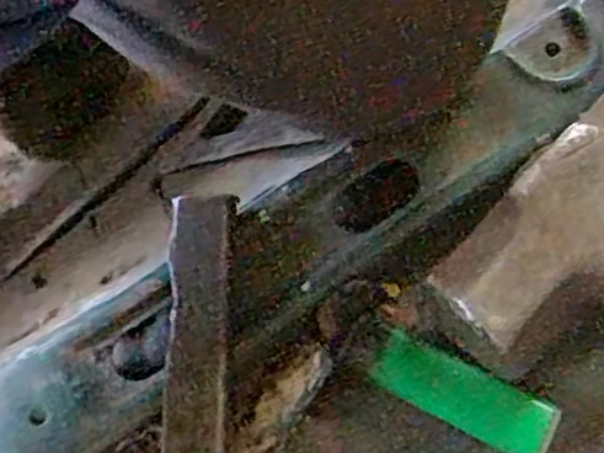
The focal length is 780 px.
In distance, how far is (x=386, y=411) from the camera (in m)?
0.29

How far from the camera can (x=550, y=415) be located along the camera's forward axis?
276mm

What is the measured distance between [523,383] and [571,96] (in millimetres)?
117

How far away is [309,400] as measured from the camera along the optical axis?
0.981ft

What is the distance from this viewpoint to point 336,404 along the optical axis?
0.974 ft

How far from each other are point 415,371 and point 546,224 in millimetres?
74

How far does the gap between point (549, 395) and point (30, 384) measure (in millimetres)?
187

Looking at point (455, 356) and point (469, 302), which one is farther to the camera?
point (455, 356)

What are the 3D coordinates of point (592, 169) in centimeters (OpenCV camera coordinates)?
(10.2, -2.0, 26.8)

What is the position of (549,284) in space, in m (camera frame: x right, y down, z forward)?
(0.082, 0.019, 0.257)

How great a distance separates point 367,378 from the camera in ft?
0.97

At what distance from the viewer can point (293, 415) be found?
0.980 ft

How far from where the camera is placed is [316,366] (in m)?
0.30

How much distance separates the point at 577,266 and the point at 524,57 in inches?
4.14

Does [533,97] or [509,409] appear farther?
[533,97]

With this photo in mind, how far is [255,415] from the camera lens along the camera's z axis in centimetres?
29.9

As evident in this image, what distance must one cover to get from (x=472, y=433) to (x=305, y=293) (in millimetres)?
79

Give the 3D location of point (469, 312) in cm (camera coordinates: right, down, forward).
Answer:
(5.6, 2.8, 26.1)

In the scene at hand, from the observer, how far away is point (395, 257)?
0.30 meters

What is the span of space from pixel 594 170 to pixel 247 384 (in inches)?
5.86
